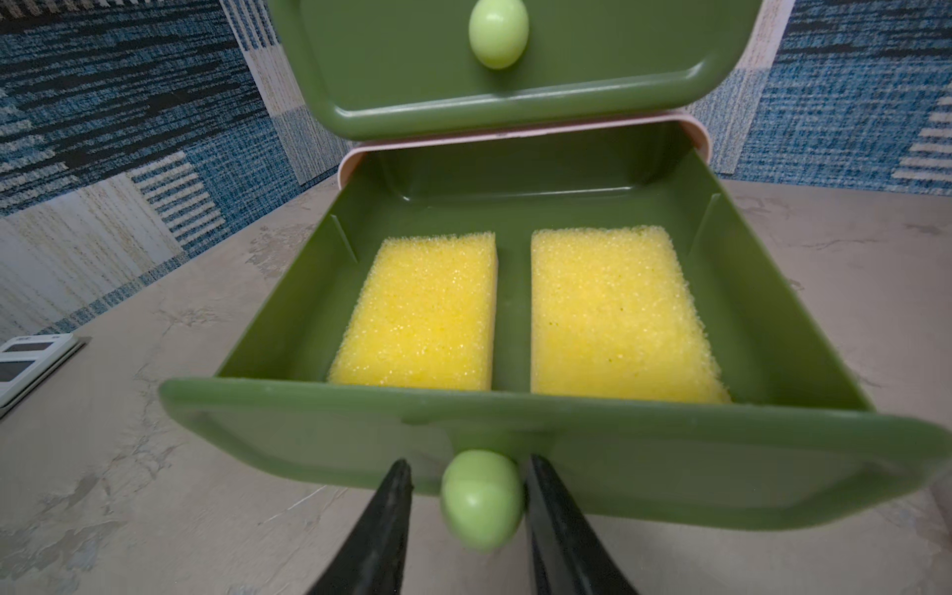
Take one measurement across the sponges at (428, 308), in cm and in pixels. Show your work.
Real span ~ 7.3 cm
Opposite edges: (356, 305), (495, 312)
Apparent span = sqrt((495 - 356)**2 + (312 - 305)**2) = 139 px
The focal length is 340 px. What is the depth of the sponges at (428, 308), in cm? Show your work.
Depth = focal length * real span / apparent span = 340 * 7.3 / 139 = 17.9 cm
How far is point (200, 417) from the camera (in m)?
0.102
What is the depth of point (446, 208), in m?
0.238
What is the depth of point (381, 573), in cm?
6.8
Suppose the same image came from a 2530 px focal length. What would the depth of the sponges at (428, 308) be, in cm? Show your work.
Depth = focal length * real span / apparent span = 2530 * 7.3 / 139 = 132.9 cm
